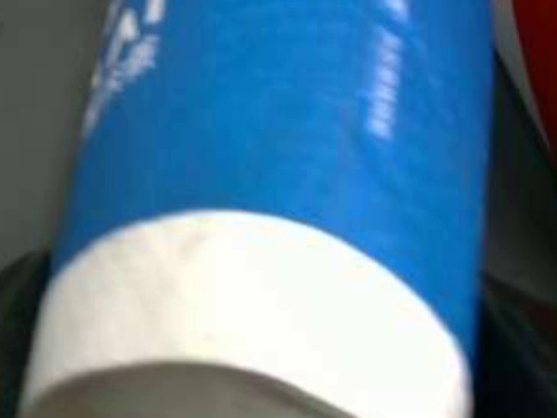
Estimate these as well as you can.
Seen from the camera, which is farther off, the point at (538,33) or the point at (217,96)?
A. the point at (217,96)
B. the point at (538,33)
B.
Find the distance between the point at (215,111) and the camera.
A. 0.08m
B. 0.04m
A.
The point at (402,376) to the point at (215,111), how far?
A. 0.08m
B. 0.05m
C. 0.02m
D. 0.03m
D.
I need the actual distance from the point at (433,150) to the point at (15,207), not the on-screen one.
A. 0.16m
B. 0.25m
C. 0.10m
C.
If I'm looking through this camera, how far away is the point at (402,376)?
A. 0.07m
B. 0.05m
A.
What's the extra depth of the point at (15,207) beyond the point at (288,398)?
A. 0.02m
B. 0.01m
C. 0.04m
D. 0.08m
D.
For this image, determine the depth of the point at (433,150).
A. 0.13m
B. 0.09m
B.
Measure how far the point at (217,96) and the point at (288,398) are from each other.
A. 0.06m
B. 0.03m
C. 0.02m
B.
